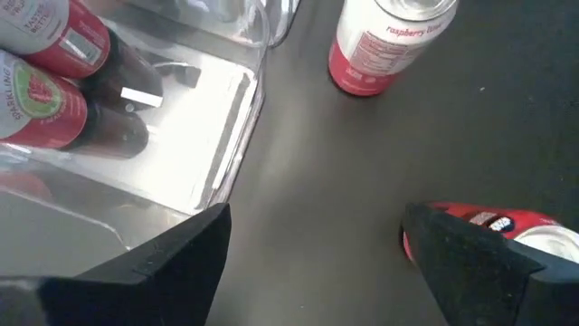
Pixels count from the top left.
Could you tell me how far to the left or right the red soda can at 389,28 is from the fingers? (in cm) Round it.
=> 4 right
Would moving the gripper 6.7 cm in its pointing direction leave it still before the red soda can at 389,28? Answer yes or no.
=> Yes.
